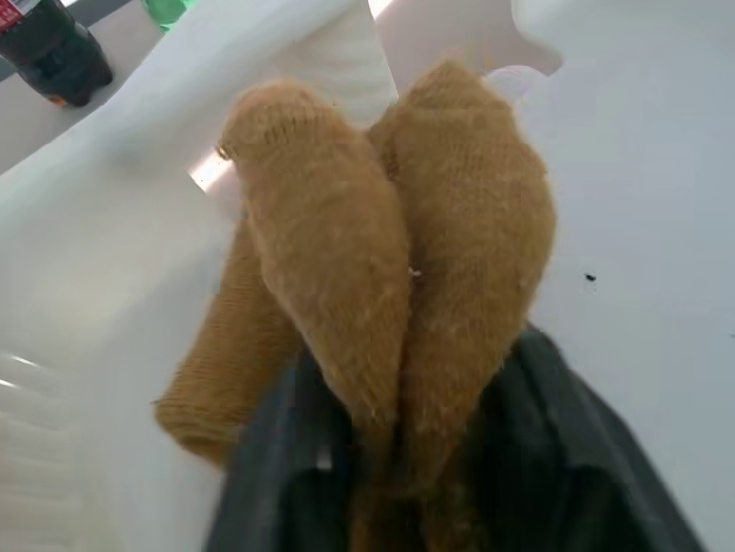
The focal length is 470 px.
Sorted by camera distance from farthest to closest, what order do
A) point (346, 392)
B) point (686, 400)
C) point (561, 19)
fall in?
point (561, 19), point (686, 400), point (346, 392)

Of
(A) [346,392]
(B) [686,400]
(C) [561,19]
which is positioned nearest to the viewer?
(A) [346,392]

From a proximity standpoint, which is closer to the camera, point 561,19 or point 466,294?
point 466,294

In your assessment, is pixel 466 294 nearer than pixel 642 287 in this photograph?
Yes

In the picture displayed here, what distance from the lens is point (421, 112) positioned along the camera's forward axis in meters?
0.079

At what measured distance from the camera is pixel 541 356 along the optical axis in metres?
0.064

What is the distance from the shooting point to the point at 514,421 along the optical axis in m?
0.058

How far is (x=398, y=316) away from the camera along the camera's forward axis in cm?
6.2

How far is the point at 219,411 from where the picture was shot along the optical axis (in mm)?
83

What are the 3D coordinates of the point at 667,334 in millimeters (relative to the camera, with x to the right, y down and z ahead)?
(61, 12, 93)

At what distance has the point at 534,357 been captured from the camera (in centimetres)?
6.3

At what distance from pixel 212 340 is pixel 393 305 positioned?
4.6cm

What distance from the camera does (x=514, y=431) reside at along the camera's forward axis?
2.28 inches

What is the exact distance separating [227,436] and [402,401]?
0.038 meters

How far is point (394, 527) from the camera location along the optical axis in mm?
70

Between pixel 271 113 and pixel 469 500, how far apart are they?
0.068m

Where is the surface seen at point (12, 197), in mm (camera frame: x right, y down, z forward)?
(-84, -19, 107)

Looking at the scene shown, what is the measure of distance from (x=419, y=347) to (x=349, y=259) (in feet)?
0.049

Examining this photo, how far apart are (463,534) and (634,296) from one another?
0.063 meters

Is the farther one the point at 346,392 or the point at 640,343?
the point at 640,343

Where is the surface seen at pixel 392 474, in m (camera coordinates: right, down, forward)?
(0.003, 0.028, 0.065)

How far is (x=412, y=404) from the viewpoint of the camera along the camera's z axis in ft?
0.198
